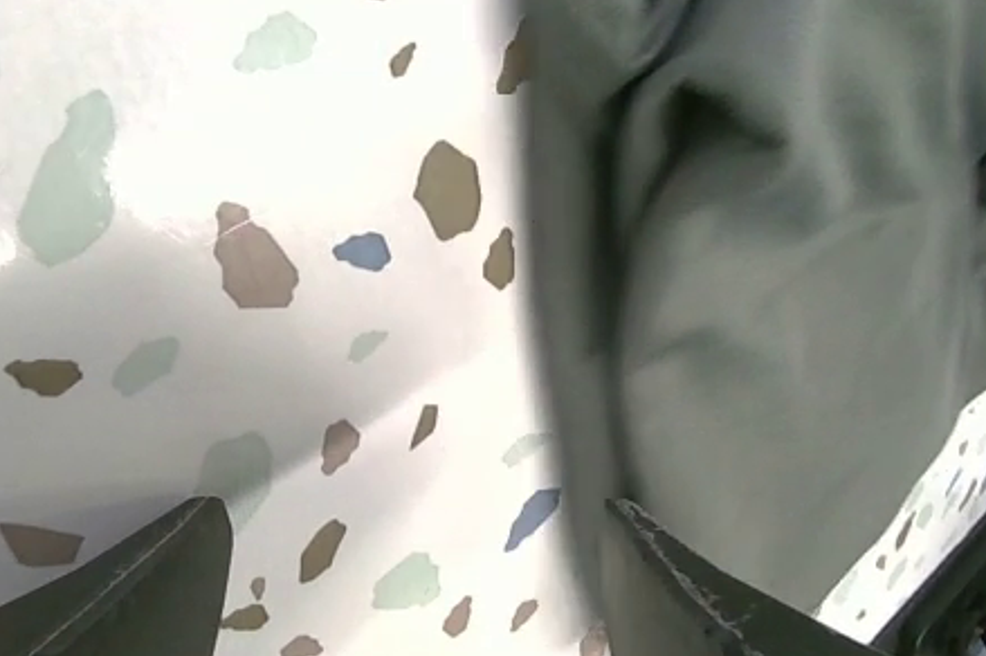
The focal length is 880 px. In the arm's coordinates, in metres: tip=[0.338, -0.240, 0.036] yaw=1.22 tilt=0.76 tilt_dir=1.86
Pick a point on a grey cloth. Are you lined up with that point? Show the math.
Grey cloth: pixel (787, 55)
Going straight down, the gripper lands at: (334, 456)
Offset right in the picture ≈ 0.097 m
Offset up in the picture ≈ 0.071 m
Picture right, in the arm's axes = (cos(yaw), sin(yaw)) = (cos(1.22), sin(1.22)) = (0.344, 0.939)
Picture up, in the arm's axes = (-sin(yaw), cos(yaw)) = (-0.939, 0.344)
Move = offset right × picture right + offset up × picture up = 0.097 × (0.344, 0.939) + 0.071 × (-0.939, 0.344) = (-0.033, 0.116) m
New position = tip + move = (0.338, -0.240) + (-0.033, 0.116) = (0.305, -0.124) m
Distance to move = √((-0.033)² + 0.116²) = 0.121 m
Lined up (within 0.02 m)? 0.121 ≥ 0.02, so no
